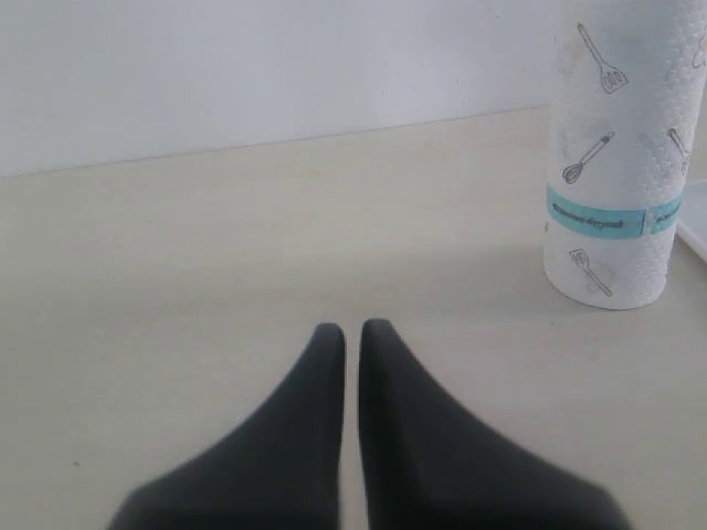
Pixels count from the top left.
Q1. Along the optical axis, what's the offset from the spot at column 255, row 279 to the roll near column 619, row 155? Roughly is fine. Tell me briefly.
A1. Just about -135 millimeters.

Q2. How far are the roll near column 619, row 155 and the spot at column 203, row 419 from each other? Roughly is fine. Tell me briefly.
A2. Around 291 millimeters.

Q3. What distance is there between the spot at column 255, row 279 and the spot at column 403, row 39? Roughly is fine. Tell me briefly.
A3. Close to 335 millimeters.

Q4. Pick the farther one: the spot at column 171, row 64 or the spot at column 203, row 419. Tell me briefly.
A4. The spot at column 171, row 64 is deeper.

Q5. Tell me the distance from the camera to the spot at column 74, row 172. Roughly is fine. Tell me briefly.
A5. It's about 676 millimeters away.

